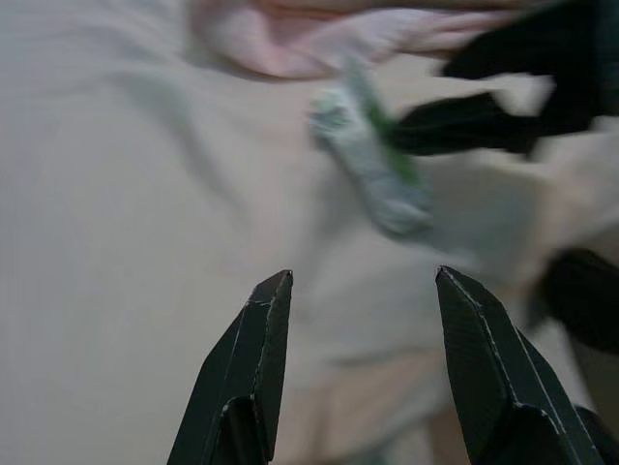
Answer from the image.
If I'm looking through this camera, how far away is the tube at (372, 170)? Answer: 23.5 centimetres
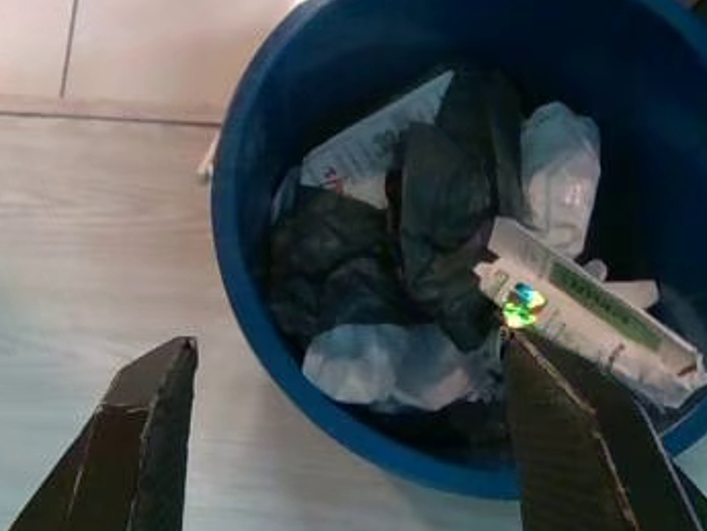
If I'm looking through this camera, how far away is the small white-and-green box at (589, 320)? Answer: 47.3 centimetres
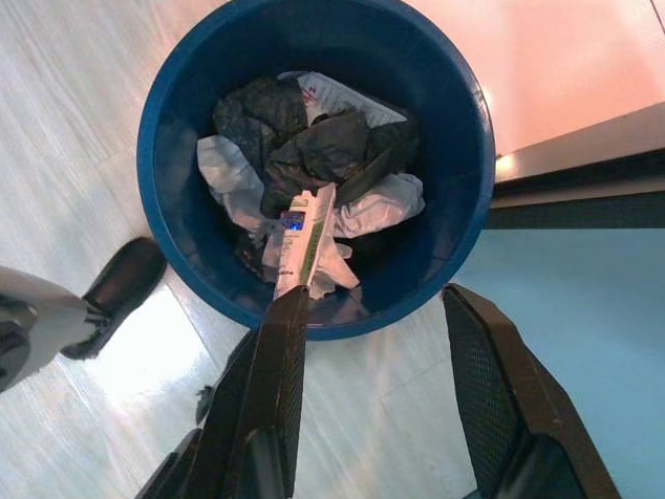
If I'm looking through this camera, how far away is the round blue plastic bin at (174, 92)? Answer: 32.8 centimetres
